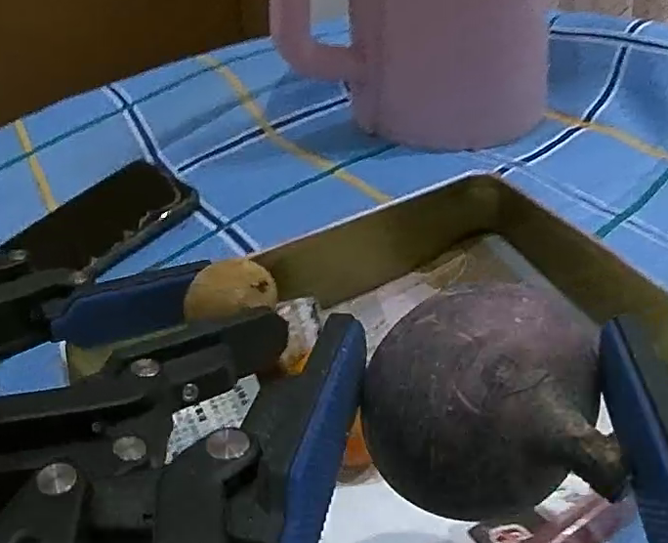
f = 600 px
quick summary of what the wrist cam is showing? A gripper with blue pads is around a dark round beet-like vegetable over a metal tray, with a phone and a pink mug on a blue checked tablecloth.
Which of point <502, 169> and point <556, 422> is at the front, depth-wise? Point <556, 422>.
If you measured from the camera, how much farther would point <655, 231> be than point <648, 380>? 0.191 meters.
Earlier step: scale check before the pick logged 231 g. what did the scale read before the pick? 231 g
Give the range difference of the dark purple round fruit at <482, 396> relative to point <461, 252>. -0.182 meters.
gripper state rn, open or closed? Partly open, around an object
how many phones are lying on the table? One
